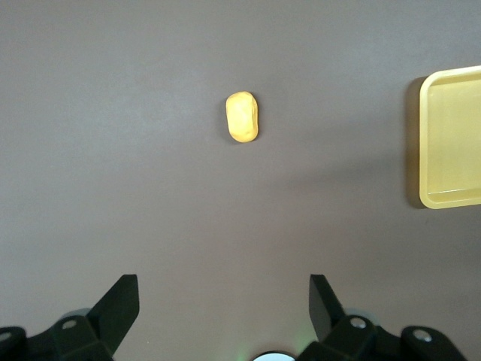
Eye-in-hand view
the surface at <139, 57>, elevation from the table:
0 centimeters
